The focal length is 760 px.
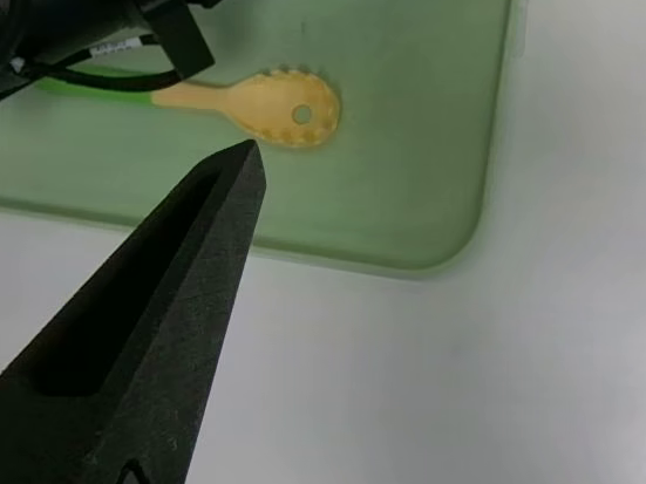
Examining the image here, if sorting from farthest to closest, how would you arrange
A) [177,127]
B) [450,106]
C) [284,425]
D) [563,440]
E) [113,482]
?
[177,127], [284,425], [450,106], [563,440], [113,482]

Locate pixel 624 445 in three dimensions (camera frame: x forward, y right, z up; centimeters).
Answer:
(32.6, 13.4, -9.2)

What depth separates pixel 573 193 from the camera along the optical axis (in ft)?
1.115

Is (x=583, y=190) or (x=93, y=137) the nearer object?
(x=583, y=190)

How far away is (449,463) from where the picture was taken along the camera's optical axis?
355mm

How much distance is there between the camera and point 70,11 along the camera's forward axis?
295 mm

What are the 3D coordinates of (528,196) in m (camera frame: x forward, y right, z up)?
(0.348, 0.097, 0.021)

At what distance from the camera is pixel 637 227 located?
0.329m

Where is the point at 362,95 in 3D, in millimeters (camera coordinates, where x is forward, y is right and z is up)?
(378, 21, 73)

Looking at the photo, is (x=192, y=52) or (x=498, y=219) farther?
(x=498, y=219)

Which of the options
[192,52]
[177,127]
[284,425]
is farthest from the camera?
[177,127]

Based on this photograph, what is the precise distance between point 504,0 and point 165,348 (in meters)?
0.313

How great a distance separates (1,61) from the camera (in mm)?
293

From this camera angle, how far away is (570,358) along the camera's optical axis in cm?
33.7

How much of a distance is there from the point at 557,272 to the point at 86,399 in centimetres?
29.2

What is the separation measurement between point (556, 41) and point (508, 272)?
11.3 centimetres

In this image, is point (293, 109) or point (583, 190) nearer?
point (583, 190)

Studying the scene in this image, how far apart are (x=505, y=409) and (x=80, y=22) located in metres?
0.239

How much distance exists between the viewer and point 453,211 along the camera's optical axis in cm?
35.9

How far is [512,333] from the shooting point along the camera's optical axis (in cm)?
34.7

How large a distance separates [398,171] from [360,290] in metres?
0.060

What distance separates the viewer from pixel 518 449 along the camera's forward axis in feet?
1.128
